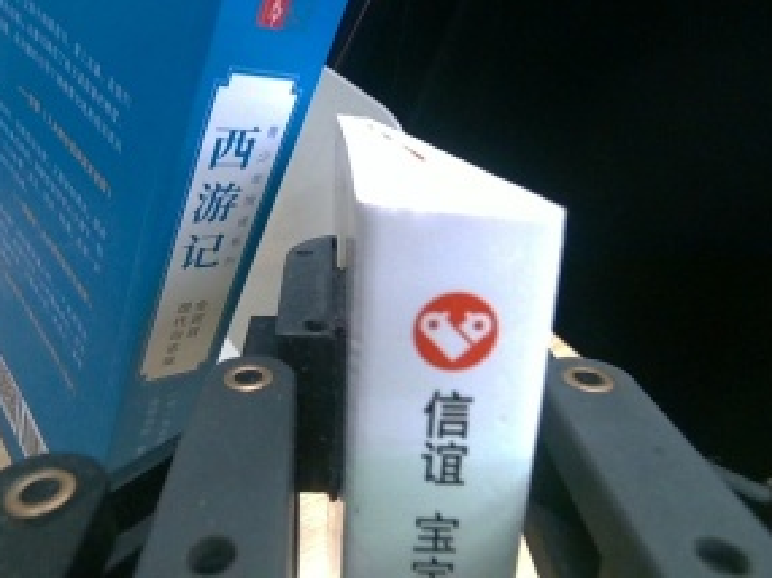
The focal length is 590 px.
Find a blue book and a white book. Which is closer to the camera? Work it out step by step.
Blue book: pixel (125, 47), depth ≈ 12.3 cm
White book: pixel (449, 233), depth ≈ 5.8 cm
Comparison: 5.8 < 12.3
Closer: white book
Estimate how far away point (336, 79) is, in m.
0.26
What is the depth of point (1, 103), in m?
0.18
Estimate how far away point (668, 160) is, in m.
0.97
